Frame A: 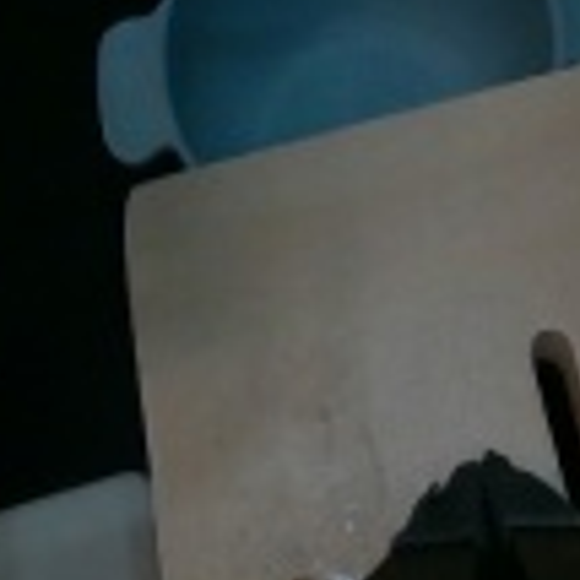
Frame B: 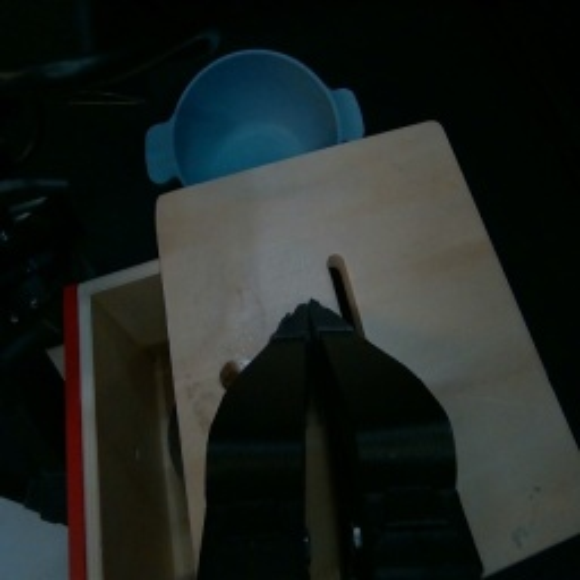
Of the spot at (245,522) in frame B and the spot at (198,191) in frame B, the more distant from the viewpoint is the spot at (198,191) in frame B.
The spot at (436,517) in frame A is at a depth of 11.4 cm.
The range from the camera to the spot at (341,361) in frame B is 9.8 cm.
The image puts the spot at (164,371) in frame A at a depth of 15.1 cm.
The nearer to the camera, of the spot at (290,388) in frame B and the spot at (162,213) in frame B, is the spot at (290,388) in frame B.
